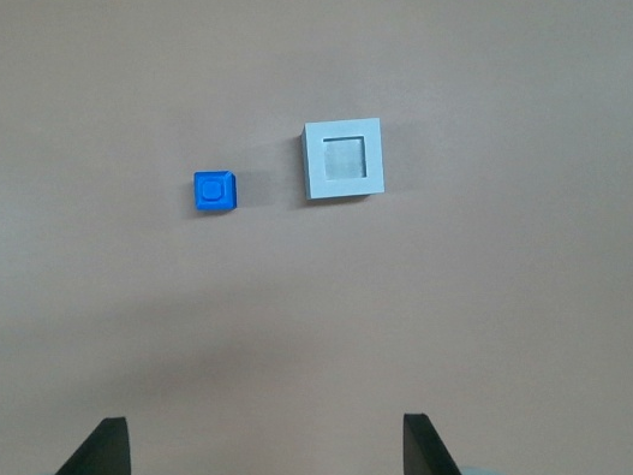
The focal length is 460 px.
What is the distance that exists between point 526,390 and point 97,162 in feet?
2.276

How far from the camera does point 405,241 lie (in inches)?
25.97

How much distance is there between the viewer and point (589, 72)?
2.188 feet

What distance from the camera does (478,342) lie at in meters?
0.677

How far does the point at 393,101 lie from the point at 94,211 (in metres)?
0.435

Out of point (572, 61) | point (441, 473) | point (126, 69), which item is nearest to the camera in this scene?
point (441, 473)

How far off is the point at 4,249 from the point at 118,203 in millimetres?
168

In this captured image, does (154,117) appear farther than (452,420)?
No

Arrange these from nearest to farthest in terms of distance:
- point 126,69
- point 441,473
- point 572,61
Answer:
point 441,473, point 126,69, point 572,61

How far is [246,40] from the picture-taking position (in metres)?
0.624

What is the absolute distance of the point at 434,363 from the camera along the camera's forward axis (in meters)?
0.673

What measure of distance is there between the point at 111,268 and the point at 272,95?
0.324 meters

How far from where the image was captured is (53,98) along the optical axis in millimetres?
605

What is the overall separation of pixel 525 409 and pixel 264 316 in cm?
41.3

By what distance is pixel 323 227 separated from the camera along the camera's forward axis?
648 millimetres

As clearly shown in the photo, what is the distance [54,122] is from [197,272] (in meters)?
0.276

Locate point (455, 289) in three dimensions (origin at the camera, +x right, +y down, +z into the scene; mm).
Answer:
(199, 75, 670)

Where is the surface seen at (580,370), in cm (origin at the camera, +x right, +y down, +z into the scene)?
(39.4, 20.0, 69.4)

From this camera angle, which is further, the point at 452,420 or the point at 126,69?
the point at 452,420

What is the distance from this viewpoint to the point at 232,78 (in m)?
0.625

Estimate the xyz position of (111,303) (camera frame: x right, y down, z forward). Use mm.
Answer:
(-285, 92, 628)

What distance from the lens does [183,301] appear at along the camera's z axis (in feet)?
2.089

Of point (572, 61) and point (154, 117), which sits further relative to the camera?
point (572, 61)
